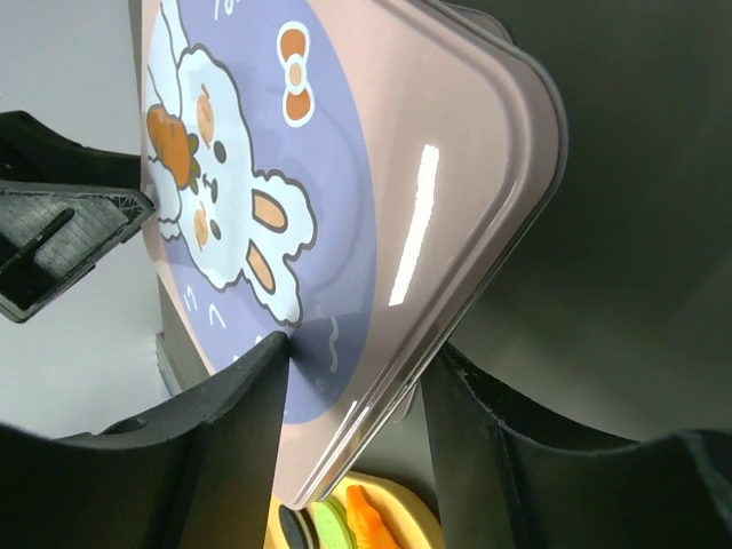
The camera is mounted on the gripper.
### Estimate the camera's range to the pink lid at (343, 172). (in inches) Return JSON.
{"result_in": 4.1}

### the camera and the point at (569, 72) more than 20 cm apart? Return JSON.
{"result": false}

